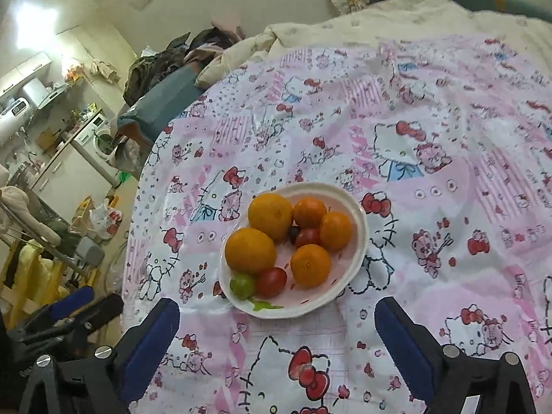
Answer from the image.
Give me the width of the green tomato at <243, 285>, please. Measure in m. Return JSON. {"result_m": 0.029}
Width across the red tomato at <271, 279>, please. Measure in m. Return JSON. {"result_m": 0.035}
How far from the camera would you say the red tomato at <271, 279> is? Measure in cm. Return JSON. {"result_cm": 28.0}
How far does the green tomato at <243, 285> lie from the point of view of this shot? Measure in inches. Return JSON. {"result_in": 10.8}
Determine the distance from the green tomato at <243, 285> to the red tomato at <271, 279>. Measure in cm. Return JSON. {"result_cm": 3.4}
